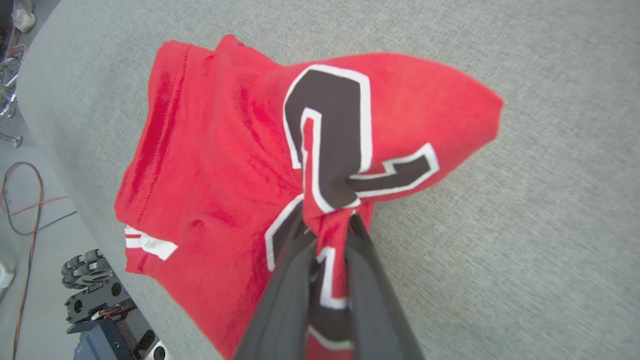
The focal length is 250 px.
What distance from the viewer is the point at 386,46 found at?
165 mm

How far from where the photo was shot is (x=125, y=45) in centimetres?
24.4

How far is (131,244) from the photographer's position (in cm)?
17.8

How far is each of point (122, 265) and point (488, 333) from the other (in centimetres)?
26.2

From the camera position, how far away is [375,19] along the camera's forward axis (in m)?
0.17

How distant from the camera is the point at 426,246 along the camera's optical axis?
0.13m

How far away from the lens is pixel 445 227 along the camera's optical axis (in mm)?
134

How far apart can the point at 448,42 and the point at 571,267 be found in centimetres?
14.3

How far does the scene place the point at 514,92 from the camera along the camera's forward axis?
138 mm

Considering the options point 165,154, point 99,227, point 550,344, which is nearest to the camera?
point 550,344

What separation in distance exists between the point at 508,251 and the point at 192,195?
190mm

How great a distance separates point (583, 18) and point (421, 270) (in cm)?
18.2

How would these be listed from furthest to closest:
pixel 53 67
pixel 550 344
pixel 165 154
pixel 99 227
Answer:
pixel 53 67, pixel 99 227, pixel 165 154, pixel 550 344

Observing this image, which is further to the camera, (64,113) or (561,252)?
(64,113)

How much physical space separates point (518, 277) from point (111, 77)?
0.37 metres

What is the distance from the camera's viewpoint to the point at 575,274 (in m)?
0.12

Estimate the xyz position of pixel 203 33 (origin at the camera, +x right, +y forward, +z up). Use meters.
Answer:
(-0.101, 0.214, 0.128)

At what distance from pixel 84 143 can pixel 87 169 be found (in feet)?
0.10

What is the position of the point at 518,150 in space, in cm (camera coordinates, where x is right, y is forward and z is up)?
(11.0, 13.2, 1.5)

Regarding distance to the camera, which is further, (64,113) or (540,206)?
(64,113)

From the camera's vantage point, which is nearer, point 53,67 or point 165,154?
point 165,154

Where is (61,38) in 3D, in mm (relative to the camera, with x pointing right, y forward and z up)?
(-325, 291, 178)

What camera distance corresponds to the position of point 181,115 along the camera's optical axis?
17.8cm
